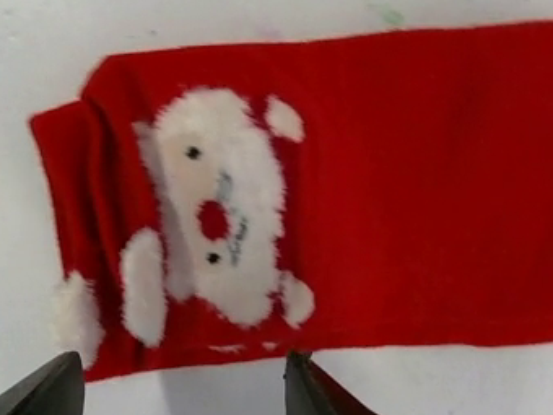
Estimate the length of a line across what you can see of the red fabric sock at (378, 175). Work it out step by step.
True span ≈ 8.4 cm
Edge pixels: (368, 36), (391, 342)
Span in the image = √((391 − 368)² + (342 − 36)²) = 307 px
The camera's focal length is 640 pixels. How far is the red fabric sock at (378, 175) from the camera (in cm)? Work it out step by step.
Depth = focal length × true span ÷ span in the image = 640 × 8.4 ÷ 307 = 17.5 cm
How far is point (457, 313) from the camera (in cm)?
18.1
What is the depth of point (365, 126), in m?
0.158
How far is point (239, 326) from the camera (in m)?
0.182
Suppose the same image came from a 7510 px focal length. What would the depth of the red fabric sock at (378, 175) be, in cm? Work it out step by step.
Depth = focal length × true span ÷ span in the image = 7510 × 8.4 ÷ 307 = 205.5 cm
